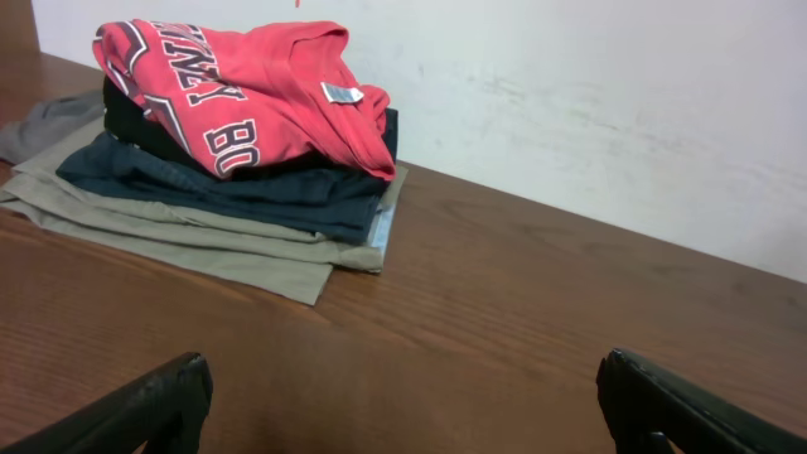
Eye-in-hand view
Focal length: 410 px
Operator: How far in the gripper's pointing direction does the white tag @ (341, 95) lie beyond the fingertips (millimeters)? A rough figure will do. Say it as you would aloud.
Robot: three hundred twenty-five millimetres
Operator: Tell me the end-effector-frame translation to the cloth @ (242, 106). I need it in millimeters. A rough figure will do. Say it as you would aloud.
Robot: one hundred thirty-seven millimetres left, thirteen millimetres up, two hundred eighty-one millimetres forward
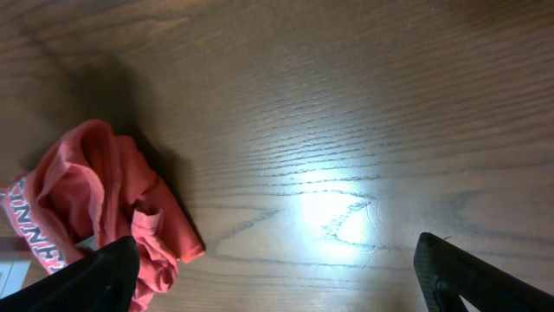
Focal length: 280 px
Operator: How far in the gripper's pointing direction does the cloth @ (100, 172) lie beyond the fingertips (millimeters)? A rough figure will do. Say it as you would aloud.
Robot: one hundred forty-eight millimetres
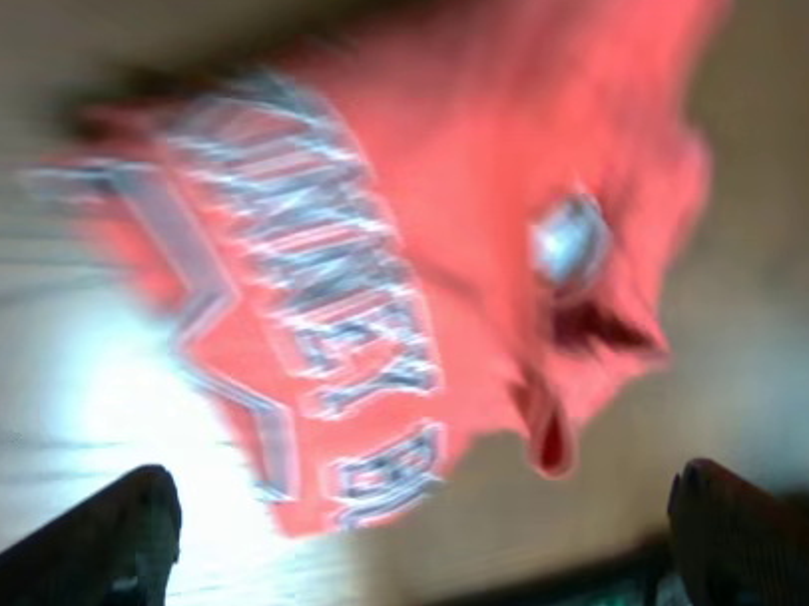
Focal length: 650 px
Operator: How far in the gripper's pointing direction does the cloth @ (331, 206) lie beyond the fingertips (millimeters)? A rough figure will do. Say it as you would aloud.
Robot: one hundred thirty-two millimetres
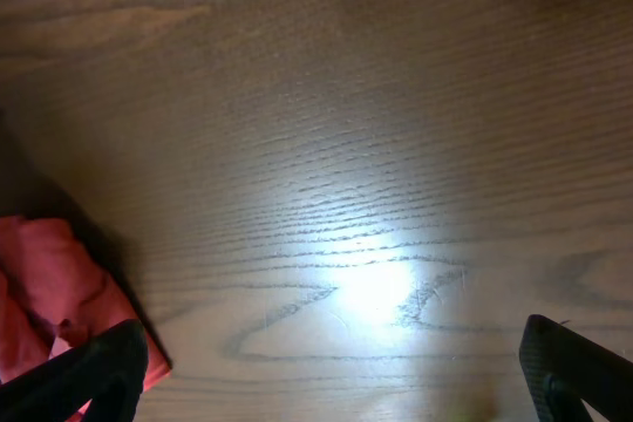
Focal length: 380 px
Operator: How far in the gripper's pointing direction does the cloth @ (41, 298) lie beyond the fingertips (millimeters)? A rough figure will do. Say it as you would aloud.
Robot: one hundred twenty-eight millimetres
